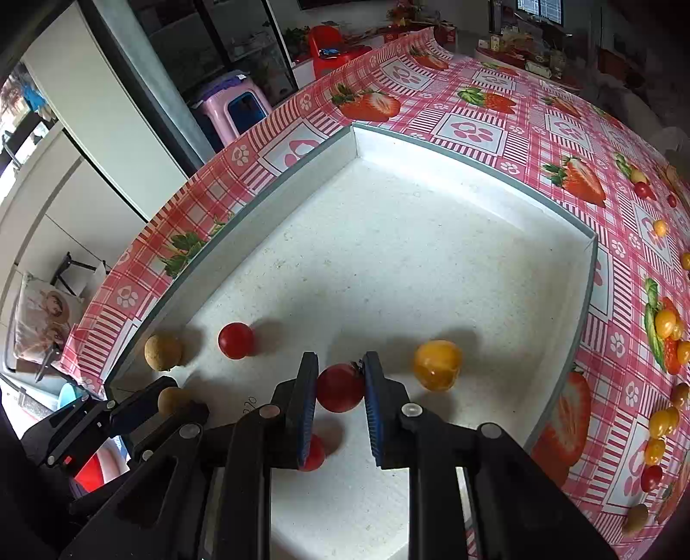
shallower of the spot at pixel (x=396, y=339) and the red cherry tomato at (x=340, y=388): The red cherry tomato at (x=340, y=388).
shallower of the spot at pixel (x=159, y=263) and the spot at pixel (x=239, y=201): The spot at pixel (x=159, y=263).
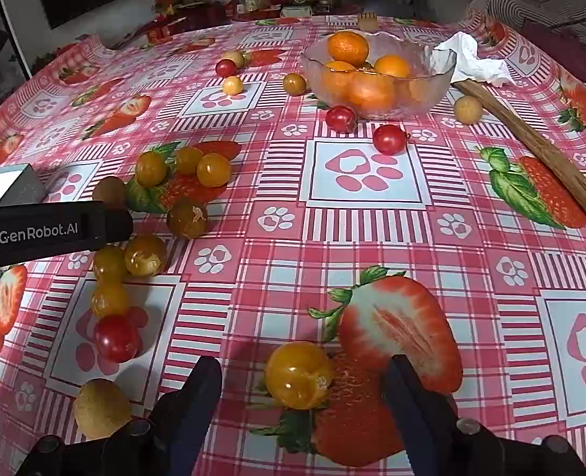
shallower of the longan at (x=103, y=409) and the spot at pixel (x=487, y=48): The longan at (x=103, y=409).
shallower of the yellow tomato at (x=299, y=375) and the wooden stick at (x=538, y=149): The yellow tomato.
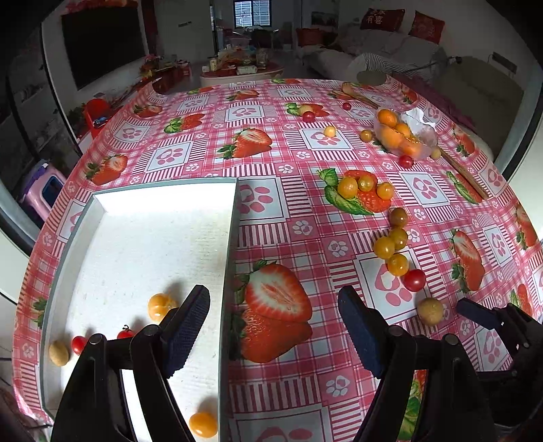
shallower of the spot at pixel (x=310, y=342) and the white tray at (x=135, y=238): The spot at pixel (x=310, y=342).
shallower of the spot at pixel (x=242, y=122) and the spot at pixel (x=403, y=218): The spot at pixel (x=403, y=218).
